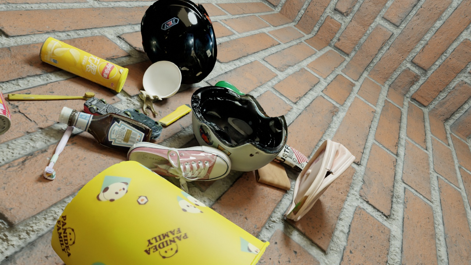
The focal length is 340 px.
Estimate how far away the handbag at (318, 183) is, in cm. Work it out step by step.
Edge pixels: (346, 148), (284, 215)
Real size across the view ~ 23.9 cm
Size in pixels = sqrt((346 - 284)**2 + (215 - 148)**2) = 91 px
Depth = focal length * real size / size in pixels = 340 * 23.9 / 91 = 89.3 cm
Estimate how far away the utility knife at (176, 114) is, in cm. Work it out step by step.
Edge pixels: (160, 124), (189, 106)
Real size across the view ~ 9.9 cm
Size in pixels = sqrt((189 - 160)**2 + (124 - 106)**2) = 34 px
Depth = focal length * real size / size in pixels = 340 * 9.9 / 34 = 99.0 cm
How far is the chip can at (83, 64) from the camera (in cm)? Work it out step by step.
Edge pixels: (41, 47), (124, 82)
Real size across the view ~ 24.6 cm
Size in pixels = sqrt((124 - 41)**2 + (82 - 47)**2) = 90 px
Depth = focal length * real size / size in pixels = 340 * 24.6 / 90 = 92.9 cm
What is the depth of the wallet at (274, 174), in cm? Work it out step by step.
Edge pixels: (254, 171), (290, 181)
Real size across the view ~ 10.7 cm
Size in pixels = sqrt((290 - 254)**2 + (181 - 171)**2) = 37 px
Depth = focal length * real size / size in pixels = 340 * 10.7 / 37 = 98.3 cm
